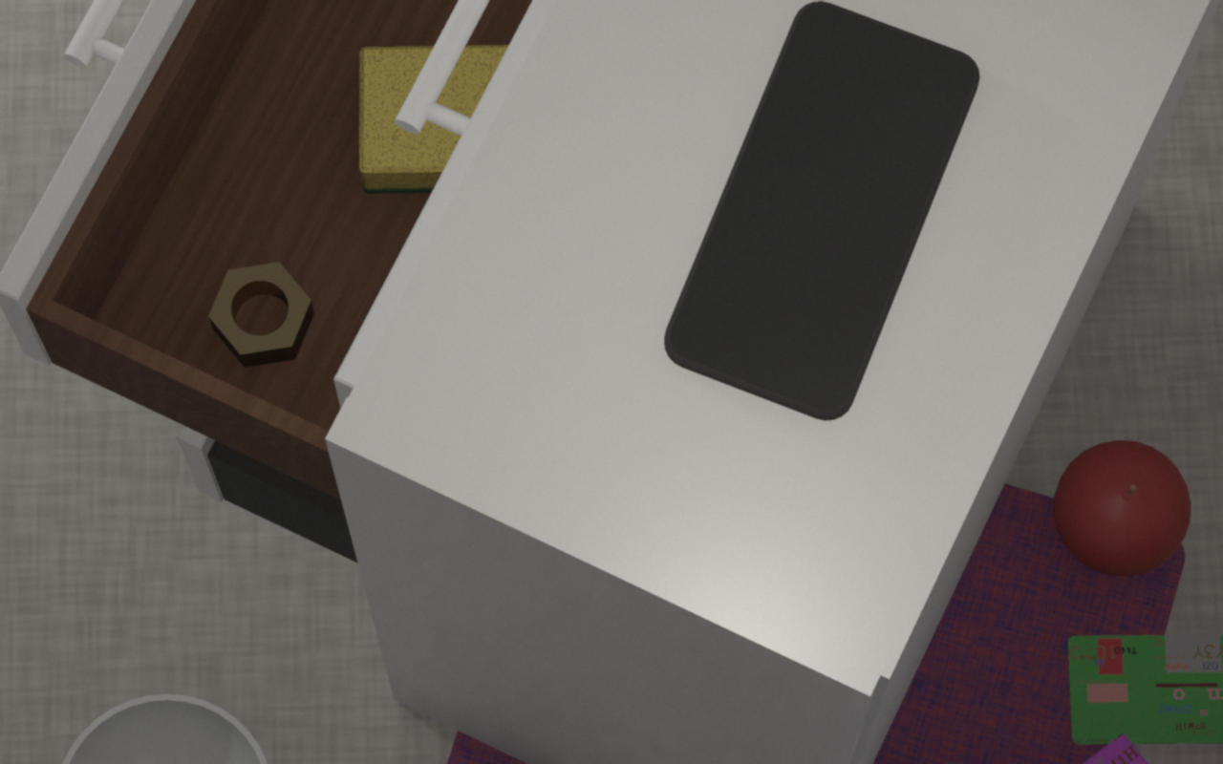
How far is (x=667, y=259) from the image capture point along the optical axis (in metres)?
1.434

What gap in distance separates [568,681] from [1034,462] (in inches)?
14.91

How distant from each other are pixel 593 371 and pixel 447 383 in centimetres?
5.4

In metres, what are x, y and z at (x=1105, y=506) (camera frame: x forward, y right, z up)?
(1.849, 0.238, -0.060)

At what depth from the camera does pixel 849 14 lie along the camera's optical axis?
1452mm

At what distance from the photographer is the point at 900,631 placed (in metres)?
1.395

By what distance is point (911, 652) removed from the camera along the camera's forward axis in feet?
5.172

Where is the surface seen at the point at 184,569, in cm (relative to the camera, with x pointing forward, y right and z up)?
(190.2, -21.1, -9.3)

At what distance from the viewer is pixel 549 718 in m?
1.732

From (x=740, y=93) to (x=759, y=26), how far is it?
0.028 meters

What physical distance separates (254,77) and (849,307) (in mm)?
388

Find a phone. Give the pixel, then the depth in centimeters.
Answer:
(822,210), 143.1 centimeters

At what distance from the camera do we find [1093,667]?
1.888 meters

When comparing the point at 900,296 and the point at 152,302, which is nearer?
the point at 900,296

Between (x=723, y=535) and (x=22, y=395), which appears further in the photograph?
(x=22, y=395)

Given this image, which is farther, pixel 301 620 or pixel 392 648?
pixel 301 620

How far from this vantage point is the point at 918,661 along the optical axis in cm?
182.8

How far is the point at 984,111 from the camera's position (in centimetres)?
145.0
